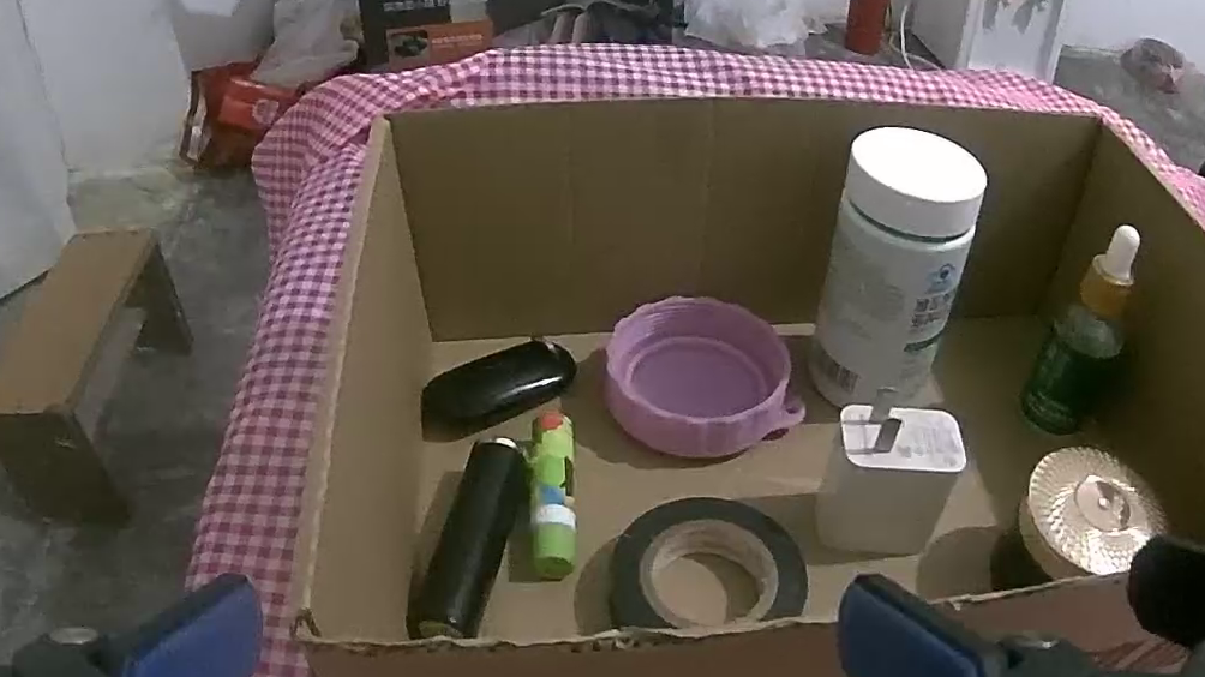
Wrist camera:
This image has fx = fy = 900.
1. Would shoving the tall white bottle at (901, 264) leftward bring it closer to the middle of the picture?
Yes
2. To protect a centred gripper from the white charger, on which side should a bumper pad go, left or right?
Right
3. If the purple lid and the green dropper bottle at (1081, 342) were packed into a tray keeping their left-to-right order from the photo, which end would the green dropper bottle at (1081, 342) go in, left or right?
Right
4. A lid slides in horizontally and hides the white charger only after hiding the purple lid. From which side of the image does it enter: right or left?
Left
5. Should the camera swing left or right to bring the open cardboard box at (363, 300) toward the centre of the view?
Left
6. If this photo were flipped left to right, which half would the green dropper bottle at (1081, 342) appear in, left or right?
Left
